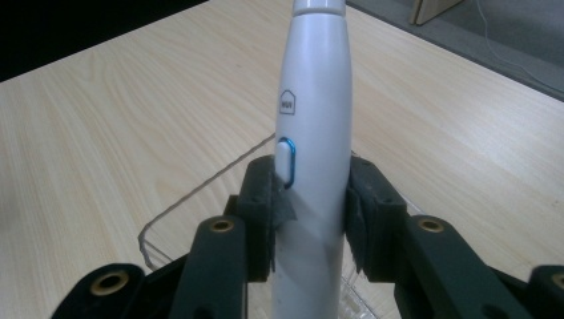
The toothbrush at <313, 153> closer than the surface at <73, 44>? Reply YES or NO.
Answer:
YES
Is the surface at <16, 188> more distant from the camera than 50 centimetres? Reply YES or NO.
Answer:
NO
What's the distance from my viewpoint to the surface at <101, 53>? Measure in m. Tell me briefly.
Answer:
The z-distance from the camera to the surface at <101, 53> is 0.393 metres.
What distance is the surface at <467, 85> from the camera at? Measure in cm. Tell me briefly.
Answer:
Relative to the camera, the surface at <467, 85> sits at a depth of 30.8 centimetres.
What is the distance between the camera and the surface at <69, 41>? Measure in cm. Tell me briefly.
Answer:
The distance between the lens and the surface at <69, 41> is 46.0 centimetres.
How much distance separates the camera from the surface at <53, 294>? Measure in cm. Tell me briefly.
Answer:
The surface at <53, 294> lies at roughly 20.7 centimetres from the camera.
